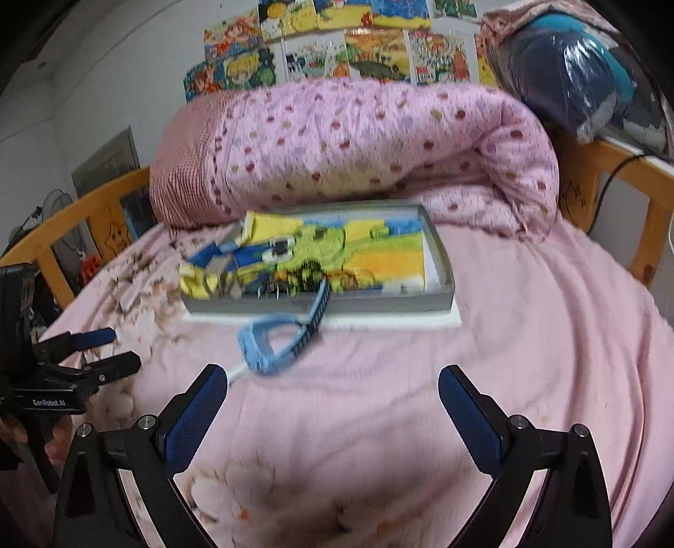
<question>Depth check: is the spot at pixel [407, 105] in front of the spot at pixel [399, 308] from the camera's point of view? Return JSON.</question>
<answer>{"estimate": false}</answer>
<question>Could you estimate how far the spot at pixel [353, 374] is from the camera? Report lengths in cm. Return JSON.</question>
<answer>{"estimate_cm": 22.1}</answer>
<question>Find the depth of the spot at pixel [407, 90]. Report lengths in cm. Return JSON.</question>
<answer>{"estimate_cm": 35.5}</answer>
